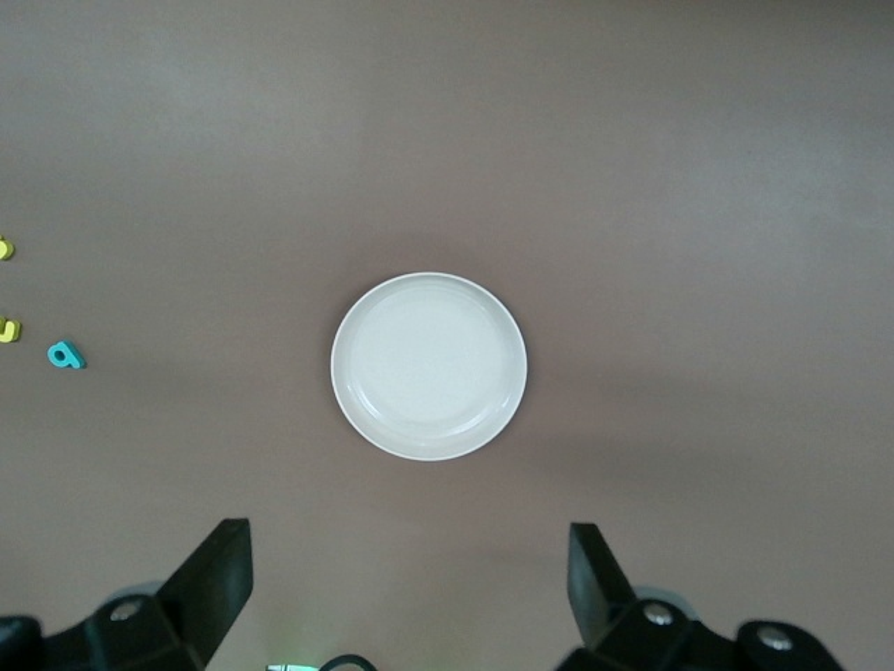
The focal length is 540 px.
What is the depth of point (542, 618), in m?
0.640
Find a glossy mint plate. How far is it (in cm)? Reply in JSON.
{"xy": [429, 359], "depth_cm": 56.6}
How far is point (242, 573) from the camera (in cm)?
14.5
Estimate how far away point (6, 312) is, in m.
0.553
